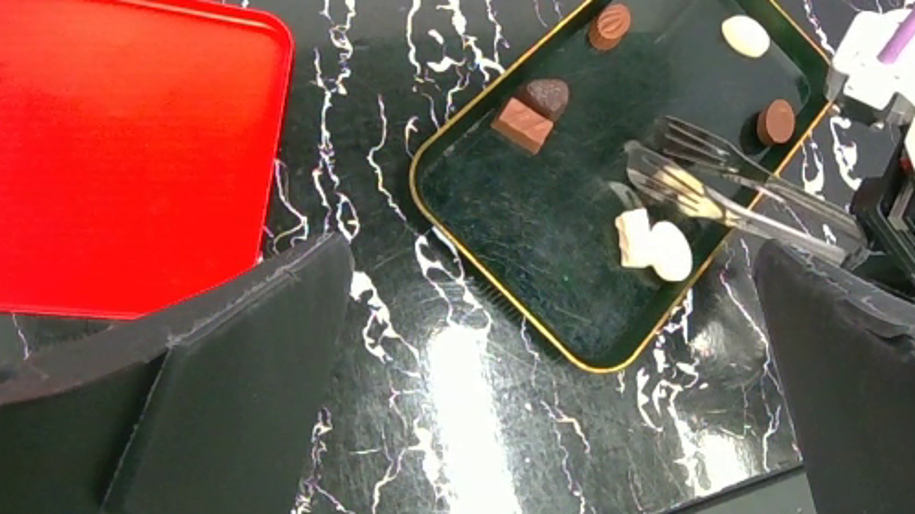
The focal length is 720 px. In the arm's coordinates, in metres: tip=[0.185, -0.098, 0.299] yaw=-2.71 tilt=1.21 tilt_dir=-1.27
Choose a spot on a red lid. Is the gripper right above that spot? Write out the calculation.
Red lid: at (129, 101)
Spot straight below the gripper: (389, 347)
Gap right in the picture ≈ -0.156 m
Gap up in the picture ≈ 0.128 m
Picture right, in the arm's axes = (cos(yaw), sin(yaw)) = (cos(-2.71), sin(-2.71)) = (-0.908, -0.418)
Picture up, in the arm's axes = (-sin(yaw), cos(yaw)) = (0.418, -0.908)
Move = gap right × picture right + gap up × picture up = -0.156 × (-0.908, -0.418) + 0.128 × (0.418, -0.908) = (0.195, -0.051) m
New position = tip + move = (0.185, -0.098) + (0.195, -0.051) = (0.380, -0.149) m
Distance to move = √(0.195² + (-0.051)²) = 0.202 m
Lined up (within 0.02 m)? 0.202 ≥ 0.02, so no
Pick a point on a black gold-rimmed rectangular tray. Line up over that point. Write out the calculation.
Black gold-rimmed rectangular tray: at (530, 217)
Spot straight below the gripper: (389, 347)
Gap right in the picture ≈ 0.081 m
Gap up in the picture ≈ 0.083 m
Picture right, in the arm's axes = (cos(yaw), sin(yaw)) = (cos(-2.71), sin(-2.71)) = (-0.908, -0.418)
Picture up, in the arm's axes = (-sin(yaw), cos(yaw)) = (0.418, -0.908)
Move = gap right × picture right + gap up × picture up = 0.081 × (-0.908, -0.418) + 0.083 × (0.418, -0.908) = (-0.039, -0.109) m
New position = tip + move = (0.185, -0.098) + (-0.039, -0.109) = (0.146, -0.207) m
Distance to move = √((-0.039)² + (-0.109)²) = 0.116 m
Already lined up (within 0.02 m)? 0.116 ≥ 0.02, so no
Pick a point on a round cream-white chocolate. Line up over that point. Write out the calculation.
Round cream-white chocolate: at (746, 37)
Spot straight below the gripper: (389, 347)
Gap right in the picture ≈ 0.249 m
Gap up in the picture ≈ 0.239 m
Picture right, in the arm's axes = (cos(yaw), sin(yaw)) = (cos(-2.71), sin(-2.71)) = (-0.908, -0.418)
Picture up, in the arm's axes = (-sin(yaw), cos(yaw)) = (0.418, -0.908)
Move = gap right × picture right + gap up × picture up = 0.249 × (-0.908, -0.418) + 0.239 × (0.418, -0.908) = (-0.126, -0.321) m
New position = tip + move = (0.185, -0.098) + (-0.126, -0.321) = (0.059, -0.419) m
Distance to move = √((-0.126)² + (-0.321)²) = 0.345 m
Already lined up (within 0.02 m)? 0.345 ≥ 0.02, so no
